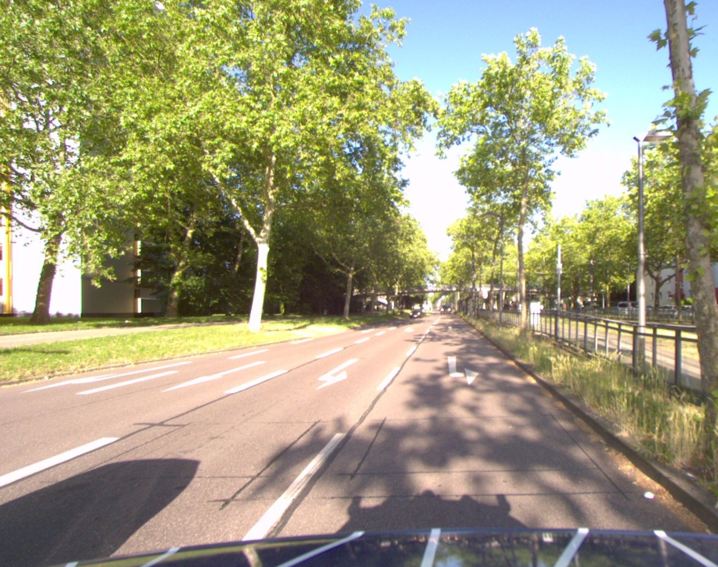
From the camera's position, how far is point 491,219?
26.1m

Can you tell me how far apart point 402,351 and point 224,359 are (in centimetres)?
625

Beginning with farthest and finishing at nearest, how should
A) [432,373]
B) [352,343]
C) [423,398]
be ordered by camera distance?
[352,343]
[432,373]
[423,398]

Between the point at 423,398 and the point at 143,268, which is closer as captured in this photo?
the point at 423,398

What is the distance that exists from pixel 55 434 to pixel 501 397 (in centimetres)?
693

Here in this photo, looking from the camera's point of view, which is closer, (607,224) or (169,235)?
(169,235)

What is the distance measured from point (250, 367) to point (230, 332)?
9.55 meters

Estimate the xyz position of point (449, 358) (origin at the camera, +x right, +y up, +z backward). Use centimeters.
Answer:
(292, -238, -1335)

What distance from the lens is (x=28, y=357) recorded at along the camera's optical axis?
1392cm

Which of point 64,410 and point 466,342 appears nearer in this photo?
point 64,410

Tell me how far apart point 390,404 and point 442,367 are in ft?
14.1

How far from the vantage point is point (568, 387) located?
6157 mm

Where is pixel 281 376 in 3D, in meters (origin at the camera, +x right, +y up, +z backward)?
(-1.89, -2.43, -11.71)

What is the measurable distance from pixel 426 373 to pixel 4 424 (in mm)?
7872

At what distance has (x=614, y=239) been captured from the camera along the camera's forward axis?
120 feet

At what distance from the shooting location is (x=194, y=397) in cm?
949

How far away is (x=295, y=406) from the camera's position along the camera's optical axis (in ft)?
26.4

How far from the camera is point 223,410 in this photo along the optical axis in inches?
321

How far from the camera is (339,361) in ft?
47.3

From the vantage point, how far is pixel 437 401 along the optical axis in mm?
7534

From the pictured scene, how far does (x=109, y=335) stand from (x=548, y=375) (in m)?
18.5

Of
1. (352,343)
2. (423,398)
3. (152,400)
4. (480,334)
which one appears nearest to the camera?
(423,398)

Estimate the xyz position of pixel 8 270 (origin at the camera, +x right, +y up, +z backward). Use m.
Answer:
(-26.61, 0.81, -39.70)
